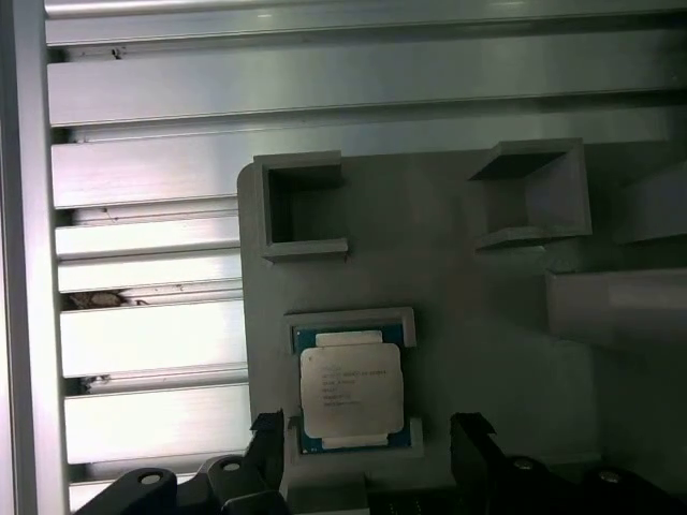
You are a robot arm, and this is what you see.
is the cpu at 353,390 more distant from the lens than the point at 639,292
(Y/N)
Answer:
Y.
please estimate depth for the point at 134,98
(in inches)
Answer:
8.0 inches.
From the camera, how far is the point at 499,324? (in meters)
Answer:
0.197 meters.
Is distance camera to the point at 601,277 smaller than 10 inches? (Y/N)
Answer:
Y.
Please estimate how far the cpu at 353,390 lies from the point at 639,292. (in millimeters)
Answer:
111 millimeters.
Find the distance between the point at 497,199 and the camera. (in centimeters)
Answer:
19.9 centimeters.
